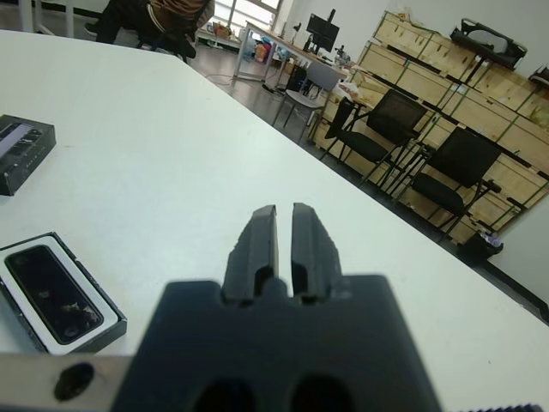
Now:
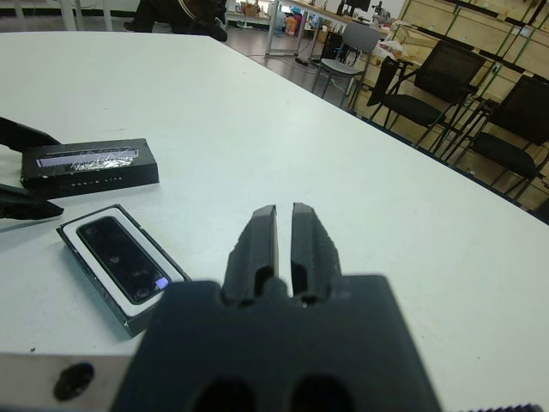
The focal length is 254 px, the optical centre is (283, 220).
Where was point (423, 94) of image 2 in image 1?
[373, 134]
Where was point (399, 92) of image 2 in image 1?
[353, 129]
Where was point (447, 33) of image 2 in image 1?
[397, 83]
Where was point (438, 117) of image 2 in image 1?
[385, 155]
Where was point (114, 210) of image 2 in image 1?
[48, 239]
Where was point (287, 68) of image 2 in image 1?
[254, 92]
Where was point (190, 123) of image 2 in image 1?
[144, 145]
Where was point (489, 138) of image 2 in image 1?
[427, 178]
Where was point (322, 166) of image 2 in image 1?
[274, 200]
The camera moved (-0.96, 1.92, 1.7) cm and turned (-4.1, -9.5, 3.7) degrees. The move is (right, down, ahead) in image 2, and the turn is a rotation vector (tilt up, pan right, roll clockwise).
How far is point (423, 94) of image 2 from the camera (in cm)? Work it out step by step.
Same point in image 1: (373, 134)
Lens distortion: small
Corrected for the turn = (373, 134) rotated by (4.1, 9.5, -3.7) degrees = (420, 98)
Disparity in y = 98 − 94 = 4 px, too small to triangulate
Depth by eye ≈ 206.0 cm
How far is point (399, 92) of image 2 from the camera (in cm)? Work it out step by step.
Same point in image 1: (353, 129)
Lens distortion: small
Corrected for the turn = (353, 129) rotated by (4.1, 9.5, -3.7) degrees = (397, 95)
Disparity in y = 95 − 92 = 3 px, too small to triangulate
Depth by eye ≈ 215.2 cm
